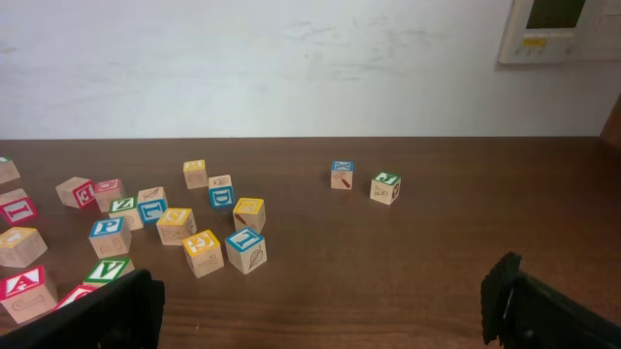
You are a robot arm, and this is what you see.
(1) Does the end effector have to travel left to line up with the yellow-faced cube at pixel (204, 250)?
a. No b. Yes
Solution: b
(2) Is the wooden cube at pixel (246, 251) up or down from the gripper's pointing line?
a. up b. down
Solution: b
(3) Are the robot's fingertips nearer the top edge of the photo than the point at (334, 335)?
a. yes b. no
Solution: a
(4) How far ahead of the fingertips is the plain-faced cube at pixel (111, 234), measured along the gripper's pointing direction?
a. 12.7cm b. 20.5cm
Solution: b
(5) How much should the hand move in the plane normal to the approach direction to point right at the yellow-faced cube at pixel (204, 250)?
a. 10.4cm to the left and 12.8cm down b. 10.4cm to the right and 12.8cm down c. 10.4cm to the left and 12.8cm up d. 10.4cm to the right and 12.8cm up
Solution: a
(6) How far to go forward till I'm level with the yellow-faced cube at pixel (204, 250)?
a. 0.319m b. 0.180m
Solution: b
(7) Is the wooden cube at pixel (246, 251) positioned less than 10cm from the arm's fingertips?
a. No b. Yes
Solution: a
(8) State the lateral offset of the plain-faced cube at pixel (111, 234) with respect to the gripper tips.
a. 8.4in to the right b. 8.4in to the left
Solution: b
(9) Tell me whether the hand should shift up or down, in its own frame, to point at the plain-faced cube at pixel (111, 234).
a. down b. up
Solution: a
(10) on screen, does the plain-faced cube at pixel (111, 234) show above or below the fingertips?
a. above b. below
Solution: a
